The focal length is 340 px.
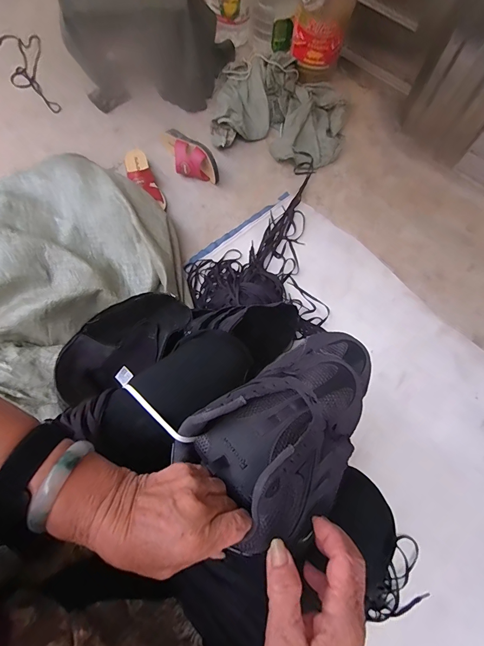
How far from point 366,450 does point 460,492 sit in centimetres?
21.8

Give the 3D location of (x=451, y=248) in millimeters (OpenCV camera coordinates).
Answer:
(580, -206, 953)

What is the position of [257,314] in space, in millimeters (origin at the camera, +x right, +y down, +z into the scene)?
(32, -17, 707)

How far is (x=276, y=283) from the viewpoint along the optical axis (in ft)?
2.90

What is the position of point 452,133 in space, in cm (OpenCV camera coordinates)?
(62.2, -56.2, 101.8)

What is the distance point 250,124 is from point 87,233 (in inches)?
23.80

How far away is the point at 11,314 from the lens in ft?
2.27

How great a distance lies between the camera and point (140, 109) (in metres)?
1.12

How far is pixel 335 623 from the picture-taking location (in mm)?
227

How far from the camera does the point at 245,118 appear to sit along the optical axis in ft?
3.40

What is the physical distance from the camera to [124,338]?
59.2 centimetres

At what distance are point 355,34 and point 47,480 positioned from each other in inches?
60.79

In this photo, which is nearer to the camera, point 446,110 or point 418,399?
point 418,399

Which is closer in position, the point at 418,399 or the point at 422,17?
the point at 418,399

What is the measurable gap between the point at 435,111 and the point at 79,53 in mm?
1088

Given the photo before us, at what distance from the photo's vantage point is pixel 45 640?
0.693 feet

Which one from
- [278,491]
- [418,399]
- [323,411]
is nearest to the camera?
[278,491]

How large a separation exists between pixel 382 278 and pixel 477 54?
59.8cm

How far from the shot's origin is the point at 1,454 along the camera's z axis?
241mm

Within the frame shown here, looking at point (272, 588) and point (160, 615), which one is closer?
point (272, 588)

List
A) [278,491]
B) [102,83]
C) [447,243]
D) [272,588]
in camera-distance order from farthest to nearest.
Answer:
[102,83], [447,243], [278,491], [272,588]

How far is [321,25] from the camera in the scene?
3.258 ft

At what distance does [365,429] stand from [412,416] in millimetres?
127
